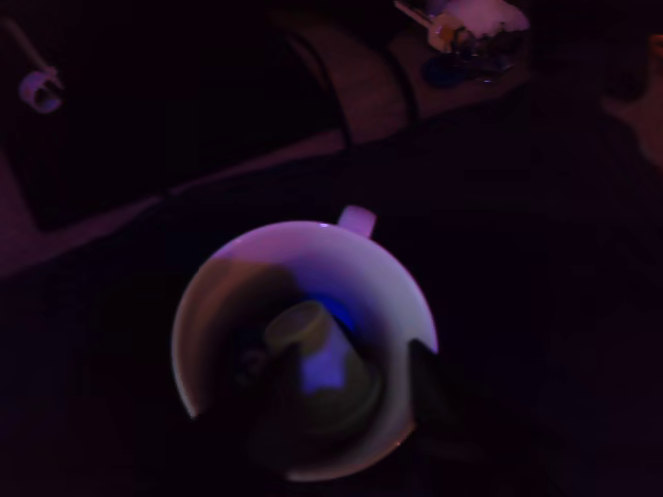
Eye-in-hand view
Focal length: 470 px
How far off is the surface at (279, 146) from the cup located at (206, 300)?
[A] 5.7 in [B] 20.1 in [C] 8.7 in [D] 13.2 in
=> A
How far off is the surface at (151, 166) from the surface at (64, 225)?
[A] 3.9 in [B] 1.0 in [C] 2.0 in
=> C
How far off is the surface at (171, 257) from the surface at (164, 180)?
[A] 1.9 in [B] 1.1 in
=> A
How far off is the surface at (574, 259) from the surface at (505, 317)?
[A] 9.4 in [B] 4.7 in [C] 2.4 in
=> C
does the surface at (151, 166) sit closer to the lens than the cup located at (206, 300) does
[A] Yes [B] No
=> B
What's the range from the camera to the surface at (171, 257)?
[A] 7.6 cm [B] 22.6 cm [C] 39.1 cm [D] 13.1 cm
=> B
